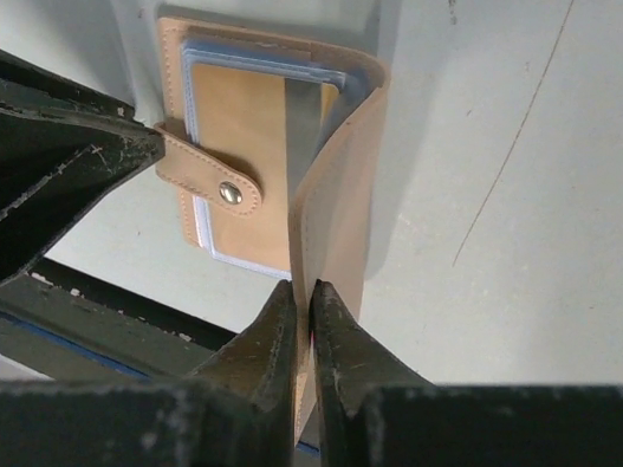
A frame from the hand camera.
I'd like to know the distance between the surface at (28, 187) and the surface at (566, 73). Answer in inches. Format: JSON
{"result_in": 6.4}
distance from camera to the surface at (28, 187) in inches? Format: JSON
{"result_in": 6.1}
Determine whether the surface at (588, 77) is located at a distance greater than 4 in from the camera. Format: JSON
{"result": true}
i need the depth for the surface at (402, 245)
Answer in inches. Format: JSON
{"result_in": 7.9}
